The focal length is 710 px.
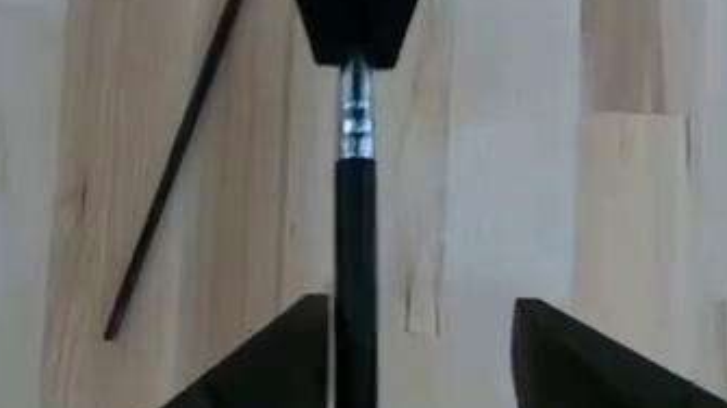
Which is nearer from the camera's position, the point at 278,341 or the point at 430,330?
the point at 278,341

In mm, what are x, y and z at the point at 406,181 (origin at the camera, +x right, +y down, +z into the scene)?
(14, -8, 239)

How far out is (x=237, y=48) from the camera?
0.239m

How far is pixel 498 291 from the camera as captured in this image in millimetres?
238

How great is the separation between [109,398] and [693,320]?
19.7 cm

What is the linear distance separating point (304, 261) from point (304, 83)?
2.36 inches

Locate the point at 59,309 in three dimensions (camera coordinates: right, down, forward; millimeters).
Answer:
(-101, 35, 232)

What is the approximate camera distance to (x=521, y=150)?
24.1 centimetres

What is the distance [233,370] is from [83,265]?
173 millimetres

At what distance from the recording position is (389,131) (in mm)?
239

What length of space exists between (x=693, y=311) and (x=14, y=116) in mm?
239

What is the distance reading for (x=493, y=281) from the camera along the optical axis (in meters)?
0.238

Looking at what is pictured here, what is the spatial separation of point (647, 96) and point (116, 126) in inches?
7.14

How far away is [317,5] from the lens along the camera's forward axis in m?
0.101

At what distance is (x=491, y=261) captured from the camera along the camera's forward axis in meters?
0.238

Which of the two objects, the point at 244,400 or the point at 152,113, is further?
the point at 152,113

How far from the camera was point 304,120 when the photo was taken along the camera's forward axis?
0.238 metres

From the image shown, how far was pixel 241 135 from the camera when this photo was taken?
23.7cm

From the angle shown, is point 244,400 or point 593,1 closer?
point 244,400

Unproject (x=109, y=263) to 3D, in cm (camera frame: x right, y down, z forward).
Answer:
(-8.5, 2.0, 23.4)

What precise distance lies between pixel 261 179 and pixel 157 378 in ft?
0.244
